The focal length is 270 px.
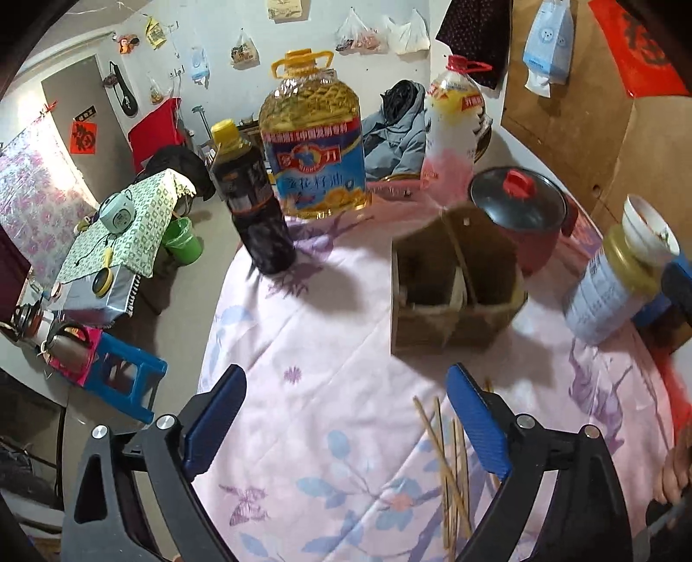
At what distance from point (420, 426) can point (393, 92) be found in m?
1.222

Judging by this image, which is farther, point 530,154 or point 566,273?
point 530,154

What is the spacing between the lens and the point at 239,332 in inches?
15.38

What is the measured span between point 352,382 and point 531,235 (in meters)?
0.321

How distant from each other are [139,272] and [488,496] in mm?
1626

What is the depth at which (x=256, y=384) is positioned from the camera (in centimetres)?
34.6

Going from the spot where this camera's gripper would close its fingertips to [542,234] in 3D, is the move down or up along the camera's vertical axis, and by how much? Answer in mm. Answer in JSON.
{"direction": "up", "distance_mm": 117}

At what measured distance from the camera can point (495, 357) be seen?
1.095 ft

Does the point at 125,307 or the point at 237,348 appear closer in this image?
the point at 237,348

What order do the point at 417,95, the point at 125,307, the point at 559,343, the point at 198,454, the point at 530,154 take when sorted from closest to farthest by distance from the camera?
1. the point at 198,454
2. the point at 559,343
3. the point at 530,154
4. the point at 417,95
5. the point at 125,307

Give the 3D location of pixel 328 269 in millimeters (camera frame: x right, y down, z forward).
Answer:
(-32, -40, 450)

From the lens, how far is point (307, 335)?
386 mm

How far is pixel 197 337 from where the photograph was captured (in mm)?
1281

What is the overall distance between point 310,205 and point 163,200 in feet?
4.777

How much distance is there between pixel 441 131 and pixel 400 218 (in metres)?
0.185

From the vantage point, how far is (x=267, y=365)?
36.3cm

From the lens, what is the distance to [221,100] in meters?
1.748

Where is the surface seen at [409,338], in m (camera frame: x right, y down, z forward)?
(0.075, 0.054, 0.312)

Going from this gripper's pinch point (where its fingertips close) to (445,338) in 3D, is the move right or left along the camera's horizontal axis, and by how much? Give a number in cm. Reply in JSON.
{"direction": "right", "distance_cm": 12.0}

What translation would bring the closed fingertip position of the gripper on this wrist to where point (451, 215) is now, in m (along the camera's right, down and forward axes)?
(0.098, -0.109, 0.101)

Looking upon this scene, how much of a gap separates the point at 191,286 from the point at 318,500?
1.606 m

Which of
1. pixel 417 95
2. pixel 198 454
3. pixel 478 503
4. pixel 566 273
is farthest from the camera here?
pixel 417 95

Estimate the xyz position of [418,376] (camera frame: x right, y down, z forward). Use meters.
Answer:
(0.094, 0.110, 0.335)

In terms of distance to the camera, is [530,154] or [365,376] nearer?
[365,376]

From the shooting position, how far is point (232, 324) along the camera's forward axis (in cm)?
39.9

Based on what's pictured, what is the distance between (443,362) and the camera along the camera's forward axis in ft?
1.120

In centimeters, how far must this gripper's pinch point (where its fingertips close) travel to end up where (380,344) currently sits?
24.5
